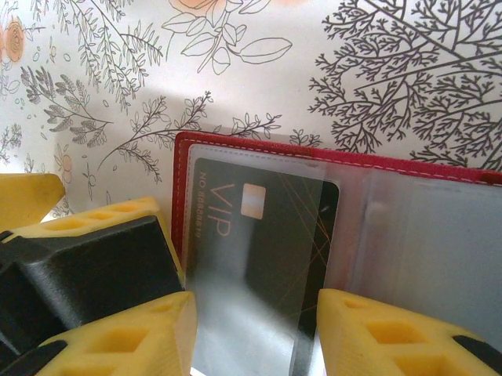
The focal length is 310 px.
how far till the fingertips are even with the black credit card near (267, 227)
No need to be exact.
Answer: around 2 cm
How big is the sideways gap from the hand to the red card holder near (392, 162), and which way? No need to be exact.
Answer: 4 cm right
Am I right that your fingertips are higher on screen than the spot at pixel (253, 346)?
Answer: yes
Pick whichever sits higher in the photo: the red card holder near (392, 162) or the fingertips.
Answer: the red card holder near (392, 162)
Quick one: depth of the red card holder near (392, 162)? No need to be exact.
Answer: around 8 cm
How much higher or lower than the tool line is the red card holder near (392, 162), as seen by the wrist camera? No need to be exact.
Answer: 4 cm up
